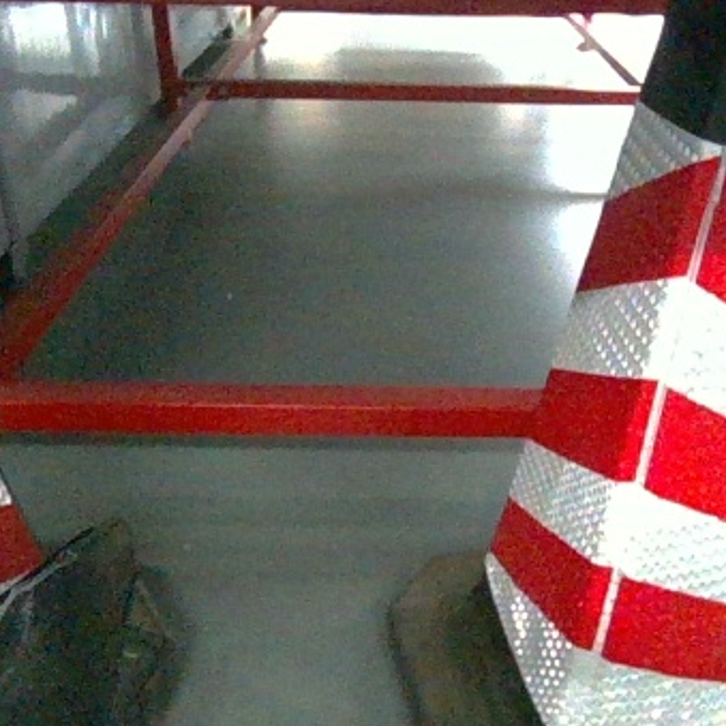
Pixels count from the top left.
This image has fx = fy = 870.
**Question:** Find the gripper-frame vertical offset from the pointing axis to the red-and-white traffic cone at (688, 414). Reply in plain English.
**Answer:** The up/down move of the end effector in its own frame that lines it up with the red-and-white traffic cone at (688, 414) is 20.6 cm down.

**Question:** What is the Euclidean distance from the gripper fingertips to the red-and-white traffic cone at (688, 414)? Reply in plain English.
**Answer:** From the fingertips, the distance to the red-and-white traffic cone at (688, 414) comes to 42.7 cm.

